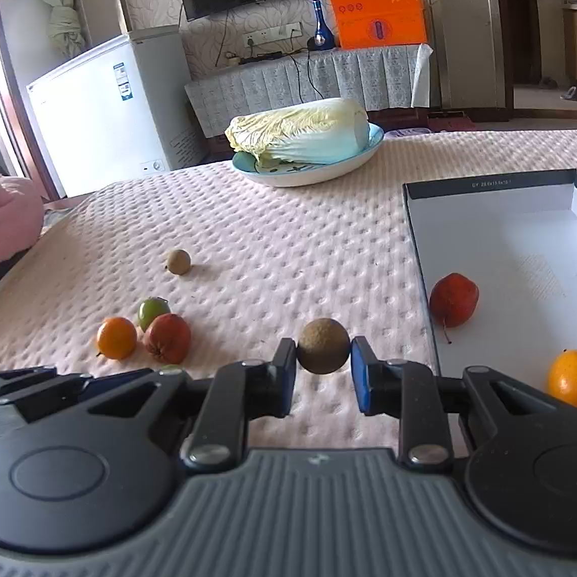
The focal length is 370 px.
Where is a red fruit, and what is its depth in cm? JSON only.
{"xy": [455, 298], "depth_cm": 21.0}
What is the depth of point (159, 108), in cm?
164.9
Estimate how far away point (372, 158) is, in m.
0.47
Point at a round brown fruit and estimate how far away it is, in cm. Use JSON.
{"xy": [323, 345], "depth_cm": 13.5}
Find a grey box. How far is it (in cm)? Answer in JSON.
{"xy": [485, 179], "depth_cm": 29.9}
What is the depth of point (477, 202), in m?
0.31
